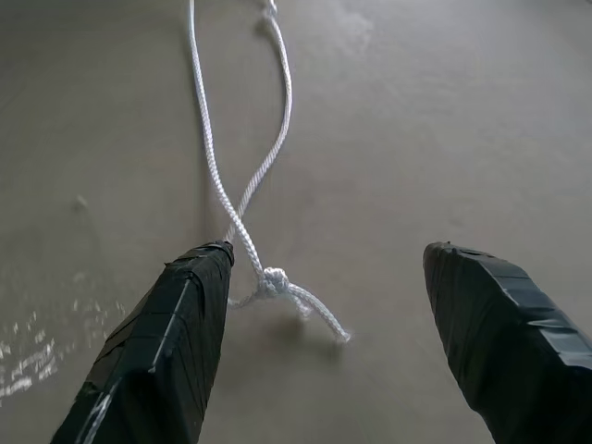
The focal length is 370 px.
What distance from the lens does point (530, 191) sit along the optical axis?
17.4cm

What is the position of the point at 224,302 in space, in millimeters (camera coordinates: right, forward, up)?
(-16, 93, -21)

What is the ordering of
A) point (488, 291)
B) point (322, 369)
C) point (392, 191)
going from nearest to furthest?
point (488, 291) → point (322, 369) → point (392, 191)

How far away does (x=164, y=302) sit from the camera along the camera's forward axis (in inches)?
2.60

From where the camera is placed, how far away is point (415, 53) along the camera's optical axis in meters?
0.214

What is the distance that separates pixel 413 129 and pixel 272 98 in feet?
0.251

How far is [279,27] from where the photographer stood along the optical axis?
212 mm

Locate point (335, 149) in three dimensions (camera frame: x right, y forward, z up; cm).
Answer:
(2.3, 17.8, 3.5)

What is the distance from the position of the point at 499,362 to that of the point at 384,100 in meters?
0.160

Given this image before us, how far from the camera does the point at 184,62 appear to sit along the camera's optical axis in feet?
0.658

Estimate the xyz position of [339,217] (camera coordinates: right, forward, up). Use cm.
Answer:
(2.2, 15.9, 0.1)

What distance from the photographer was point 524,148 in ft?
0.613

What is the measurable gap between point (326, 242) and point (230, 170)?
56 millimetres

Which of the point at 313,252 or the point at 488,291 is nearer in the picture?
the point at 488,291

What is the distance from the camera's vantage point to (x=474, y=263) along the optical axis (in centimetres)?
7.6

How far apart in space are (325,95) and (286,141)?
3.9cm

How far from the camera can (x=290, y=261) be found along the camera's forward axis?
0.144 m

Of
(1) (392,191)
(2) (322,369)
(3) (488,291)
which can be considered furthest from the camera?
(1) (392,191)

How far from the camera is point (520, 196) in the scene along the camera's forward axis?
0.173 meters

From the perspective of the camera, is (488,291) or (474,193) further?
(474,193)

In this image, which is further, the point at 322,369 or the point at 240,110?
the point at 240,110

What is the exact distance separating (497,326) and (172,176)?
0.141 m

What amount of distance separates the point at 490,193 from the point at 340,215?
77mm
